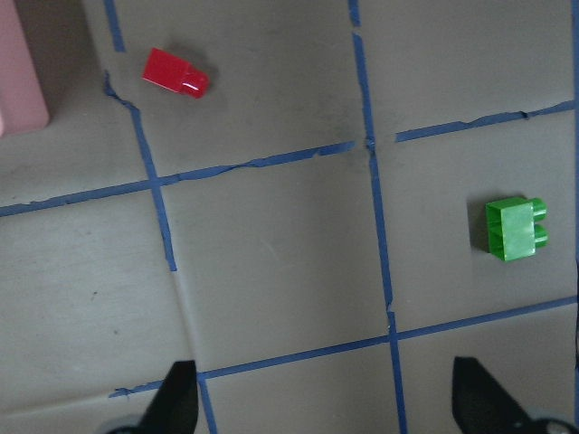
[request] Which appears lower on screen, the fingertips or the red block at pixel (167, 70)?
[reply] The fingertips are lower in the shot.
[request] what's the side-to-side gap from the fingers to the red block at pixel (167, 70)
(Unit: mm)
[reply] About 131 mm left.
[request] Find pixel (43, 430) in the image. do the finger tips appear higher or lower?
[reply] In the image, the finger tips appear higher than pixel (43, 430).
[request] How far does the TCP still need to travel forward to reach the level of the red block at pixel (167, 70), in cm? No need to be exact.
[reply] I'd say 26 cm.
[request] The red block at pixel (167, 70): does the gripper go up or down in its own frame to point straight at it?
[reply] It's up.
